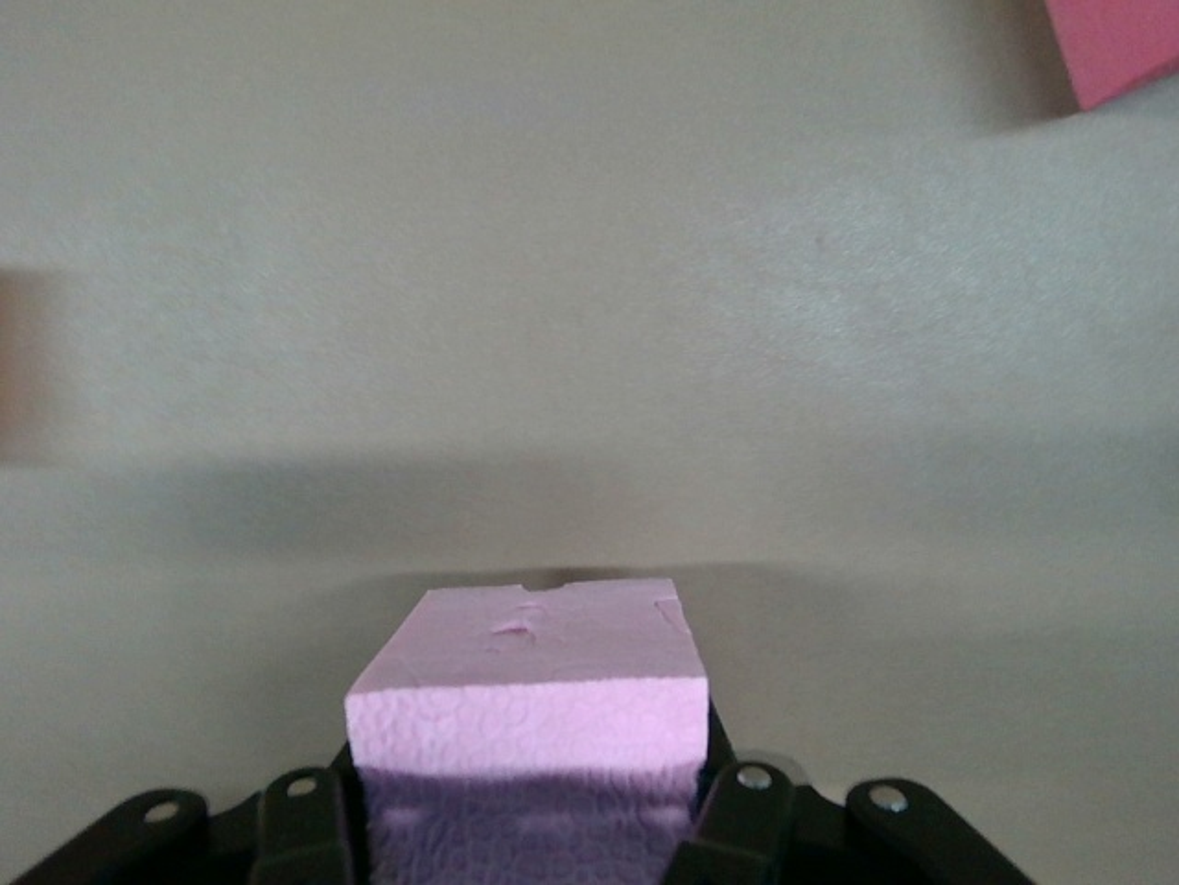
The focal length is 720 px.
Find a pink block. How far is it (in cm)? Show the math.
Pixel: (529, 727)
Endpoints: (349, 731), (706, 731)
Size in the image = 706 - 349 = 357 px
Physical size ≈ 5.8 cm
Depth = focal length × physical size / size in the image = 720 × 5.8 / 357 = 11.7 cm
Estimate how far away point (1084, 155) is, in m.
0.20
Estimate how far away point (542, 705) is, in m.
0.11
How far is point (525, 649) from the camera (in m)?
0.13
